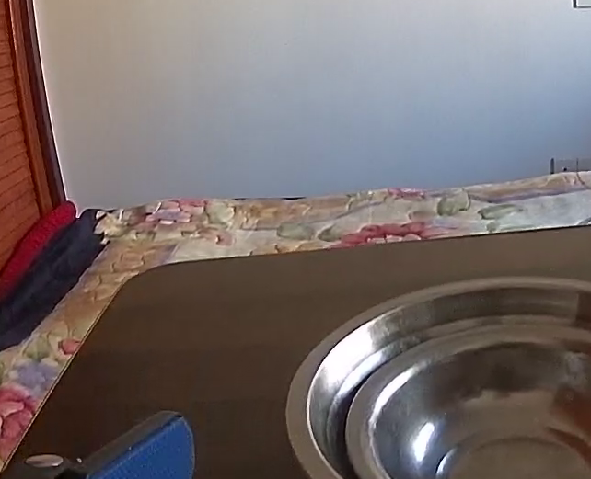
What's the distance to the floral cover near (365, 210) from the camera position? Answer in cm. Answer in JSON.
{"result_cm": 144}
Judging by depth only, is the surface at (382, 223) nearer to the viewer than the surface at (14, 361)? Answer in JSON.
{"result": false}
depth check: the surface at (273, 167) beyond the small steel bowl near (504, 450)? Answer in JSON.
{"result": true}
